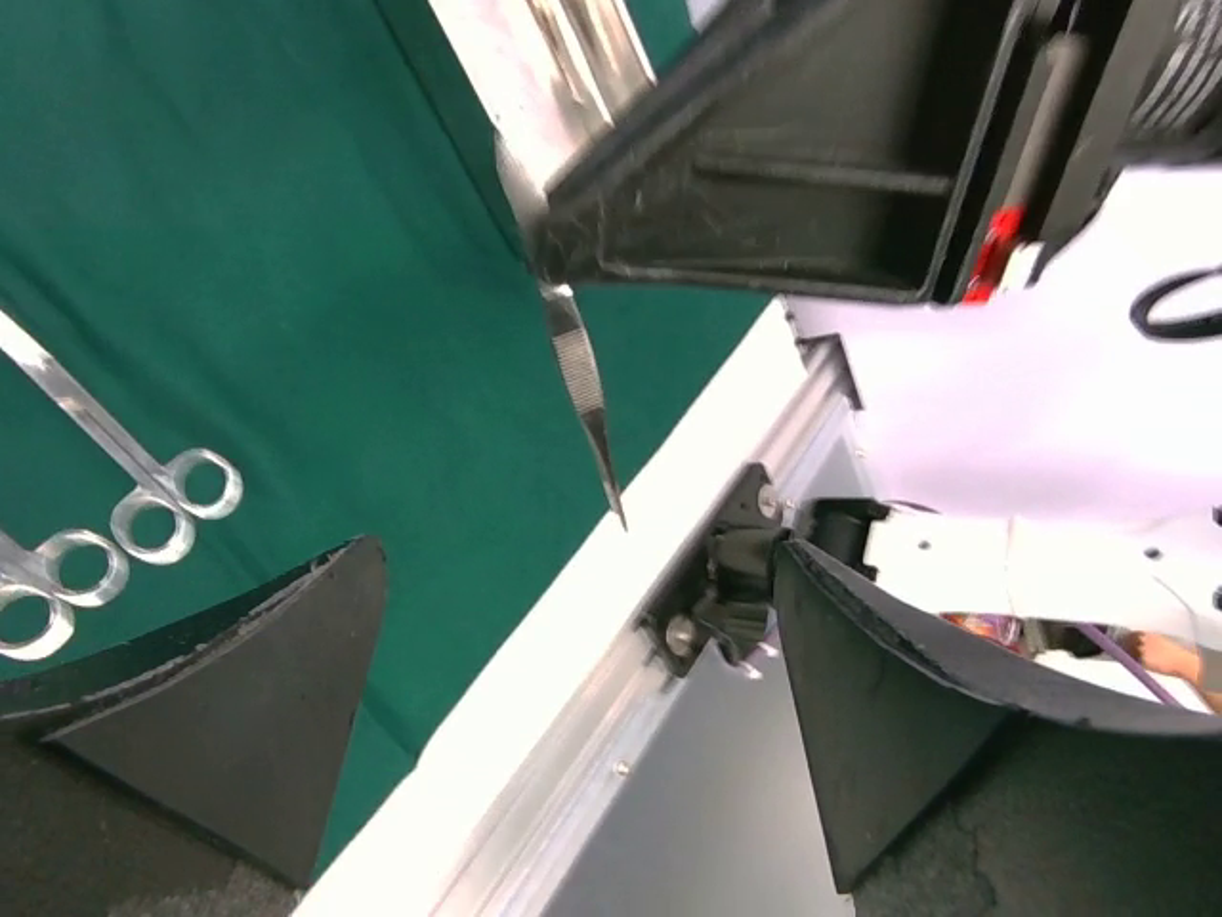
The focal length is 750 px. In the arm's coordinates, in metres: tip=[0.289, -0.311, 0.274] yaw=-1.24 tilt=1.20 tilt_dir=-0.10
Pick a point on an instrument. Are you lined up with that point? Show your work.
Instrument: pixel (159, 482)
Going straight down, the gripper lands at: (173, 551)
Offset right in the picture ≈ -0.007 m
Offset up in the picture ≈ 0.030 m
Picture right, in the arm's axes = (cos(yaw), sin(yaw)) = (cos(-1.24), sin(-1.24)) = (0.325, -0.946)
Picture up, in the arm's axes = (-sin(yaw), cos(yaw)) = (0.946, 0.325)
Move = offset right · picture right + offset up · picture up = -0.007 · (0.325, -0.946) + 0.030 · (0.946, 0.325) = (0.026, 0.016) m
Goal = tip + move = (0.289, -0.311) + (0.026, 0.016) = (0.315, -0.295) m
Distance to move = √(0.026² + 0.016²) = 0.031 m
Lined up (within 0.02 m)? 0.031 ≥ 0.02, so no
